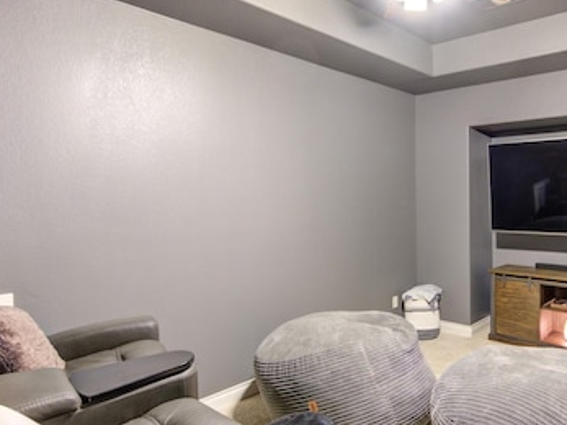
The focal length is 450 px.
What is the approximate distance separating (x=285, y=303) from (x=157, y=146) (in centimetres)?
147

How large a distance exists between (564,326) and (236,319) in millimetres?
2813

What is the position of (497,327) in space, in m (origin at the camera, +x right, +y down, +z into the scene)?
(2.01, 1.09, 3.98)

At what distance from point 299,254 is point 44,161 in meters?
1.79

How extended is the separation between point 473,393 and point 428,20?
2.82 metres

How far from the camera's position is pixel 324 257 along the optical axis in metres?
3.79

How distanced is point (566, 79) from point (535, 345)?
2338 millimetres

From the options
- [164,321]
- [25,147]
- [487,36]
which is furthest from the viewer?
[487,36]

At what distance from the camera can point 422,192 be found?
458 cm

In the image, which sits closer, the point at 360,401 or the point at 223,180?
the point at 360,401

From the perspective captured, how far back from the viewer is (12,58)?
2.47m

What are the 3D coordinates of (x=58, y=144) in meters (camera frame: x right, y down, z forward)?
(-1.12, -0.36, 2.62)

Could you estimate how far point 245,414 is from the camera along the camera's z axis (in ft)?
10.1

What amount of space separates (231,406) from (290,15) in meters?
2.58

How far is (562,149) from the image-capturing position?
3647 mm

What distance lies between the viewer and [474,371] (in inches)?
76.2

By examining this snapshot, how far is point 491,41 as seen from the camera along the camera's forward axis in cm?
353

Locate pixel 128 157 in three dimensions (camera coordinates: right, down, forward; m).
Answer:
(-0.85, -0.32, 2.84)

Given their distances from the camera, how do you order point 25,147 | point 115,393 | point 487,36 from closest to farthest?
1. point 115,393
2. point 25,147
3. point 487,36

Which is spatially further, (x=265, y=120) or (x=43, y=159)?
(x=265, y=120)

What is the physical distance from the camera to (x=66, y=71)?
2.62m

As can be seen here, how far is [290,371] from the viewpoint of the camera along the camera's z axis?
2371 mm

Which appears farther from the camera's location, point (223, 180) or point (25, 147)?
point (223, 180)
